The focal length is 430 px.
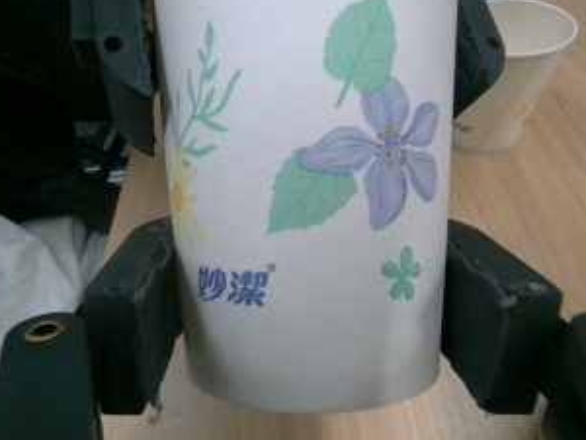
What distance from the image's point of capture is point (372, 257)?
0.073 m

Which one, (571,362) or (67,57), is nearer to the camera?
(571,362)

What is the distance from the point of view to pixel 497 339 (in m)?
0.073

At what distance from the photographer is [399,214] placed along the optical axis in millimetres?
73

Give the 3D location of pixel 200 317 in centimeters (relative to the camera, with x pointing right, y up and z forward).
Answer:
(-1.8, -1.9, 8.0)

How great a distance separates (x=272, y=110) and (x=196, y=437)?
0.188 metres

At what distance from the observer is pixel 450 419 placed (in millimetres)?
198

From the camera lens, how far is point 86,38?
0.329 ft

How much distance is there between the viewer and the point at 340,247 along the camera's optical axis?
71 millimetres

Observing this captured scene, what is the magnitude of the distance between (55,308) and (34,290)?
0.018m

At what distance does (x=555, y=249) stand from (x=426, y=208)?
0.217 m

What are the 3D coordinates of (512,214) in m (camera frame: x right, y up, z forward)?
(0.135, 0.004, 0.270)

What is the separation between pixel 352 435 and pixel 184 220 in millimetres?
163

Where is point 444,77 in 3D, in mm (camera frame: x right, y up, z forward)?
(26, 25, 76)

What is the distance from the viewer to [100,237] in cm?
33.2

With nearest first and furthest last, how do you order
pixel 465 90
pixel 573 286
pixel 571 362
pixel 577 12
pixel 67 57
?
pixel 571 362 < pixel 465 90 < pixel 573 286 < pixel 67 57 < pixel 577 12

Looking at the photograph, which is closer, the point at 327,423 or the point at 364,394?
the point at 364,394

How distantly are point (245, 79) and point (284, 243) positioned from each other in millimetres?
27

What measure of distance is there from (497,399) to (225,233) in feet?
0.181

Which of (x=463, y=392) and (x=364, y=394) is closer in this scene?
(x=364, y=394)

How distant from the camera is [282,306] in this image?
0.238ft

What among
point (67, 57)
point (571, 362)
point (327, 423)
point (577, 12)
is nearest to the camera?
point (571, 362)

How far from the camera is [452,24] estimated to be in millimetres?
76
